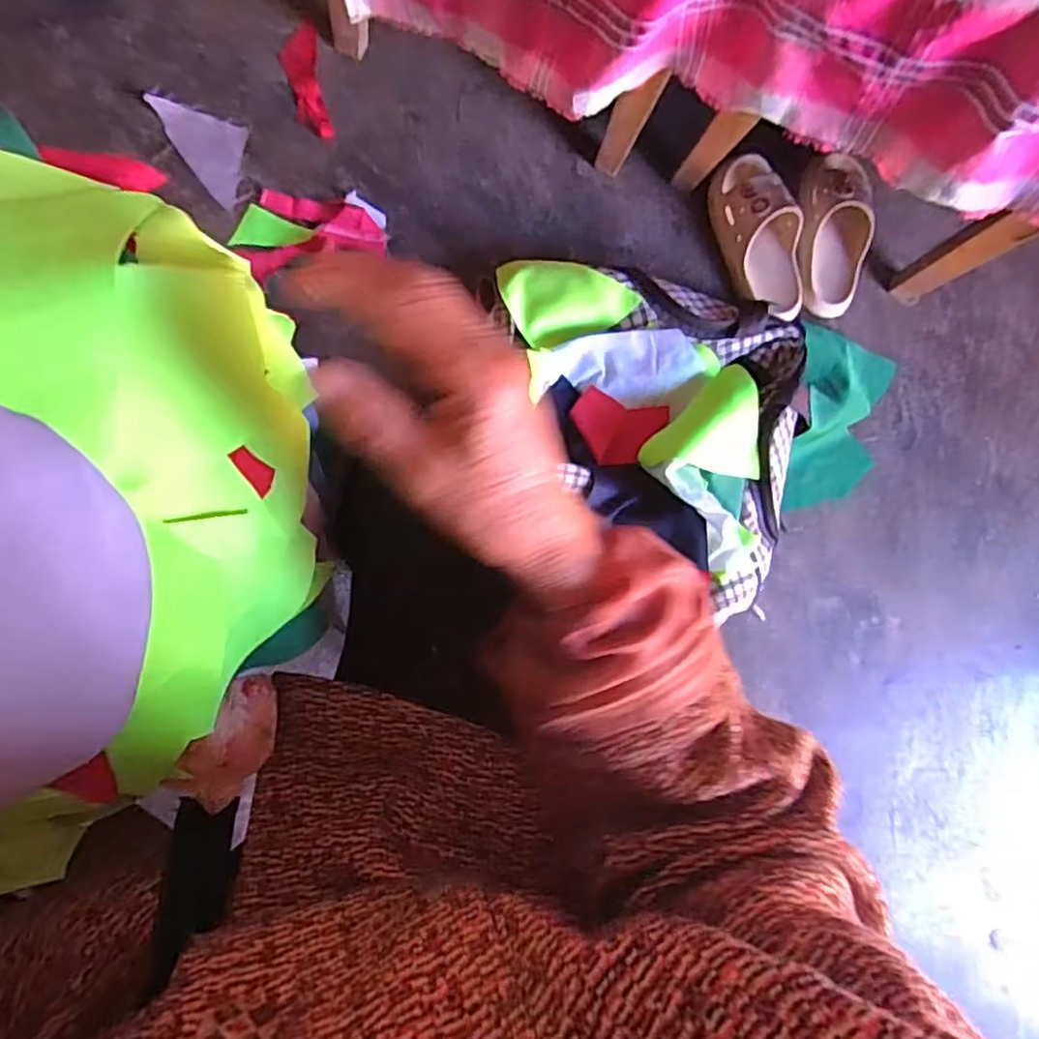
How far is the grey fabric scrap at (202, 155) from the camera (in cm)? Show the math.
Edge pixels: (144, 92), (233, 209)
True span ≈ 17.4 cm
Apparent span = √((233 − 144)² + (209 − 92)²) = 147 px
Focal length ≈ 650 px
Distance from the camera = focal length × true span / apparent span = 650 × 17.4 / 147 = 76.9 cm
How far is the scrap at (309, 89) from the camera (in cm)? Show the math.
Edge pixels: (302, 23), (323, 140)
True span ≈ 14.6 cm
Apparent span = √((323 − 302)² + (140 − 23)²) = 119 px
Distance from the camera = focal length × true span / apparent span = 650 × 14.6 / 119 = 79.7 cm
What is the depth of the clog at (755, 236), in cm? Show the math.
Edge pixels: (737, 155), (792, 321)
True span ≈ 22.8 cm
Apparent span = √((792 − 737)² + (321 − 155)²) = 175 px
Distance from the camera = focal length × true span / apparent span = 650 × 22.8 / 175 = 84.7 cm
